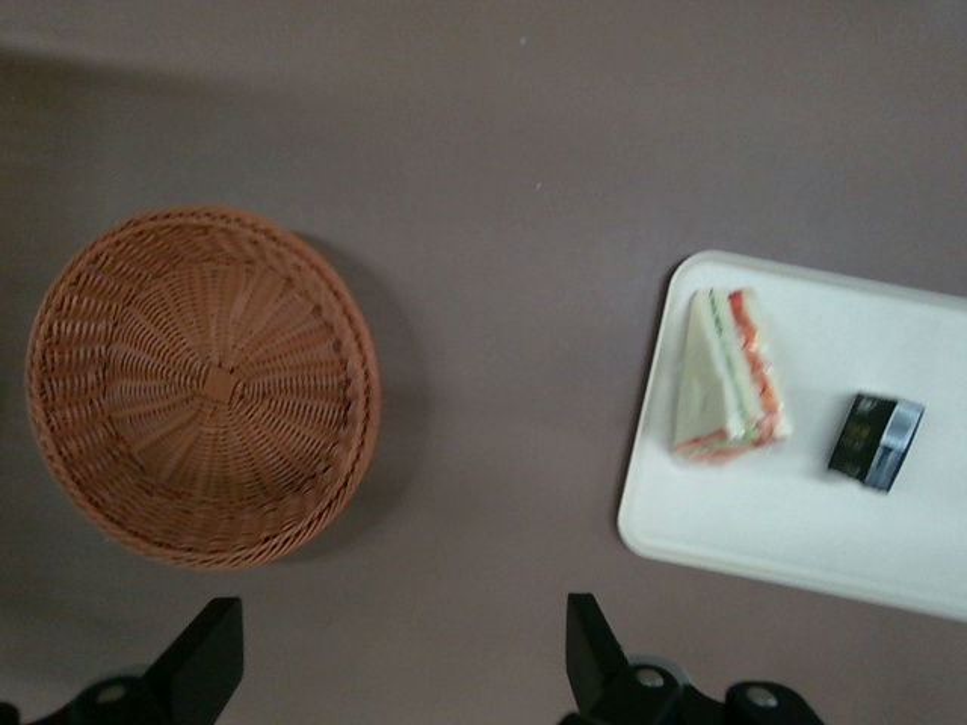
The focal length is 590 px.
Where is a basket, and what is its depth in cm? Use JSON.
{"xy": [206, 385], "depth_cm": 50.7}
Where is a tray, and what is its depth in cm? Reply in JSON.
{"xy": [846, 529], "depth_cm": 50.6}
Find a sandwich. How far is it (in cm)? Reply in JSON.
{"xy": [726, 378], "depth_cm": 44.6}
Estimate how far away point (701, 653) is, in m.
0.522
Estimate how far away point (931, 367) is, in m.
0.491
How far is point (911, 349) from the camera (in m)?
0.491
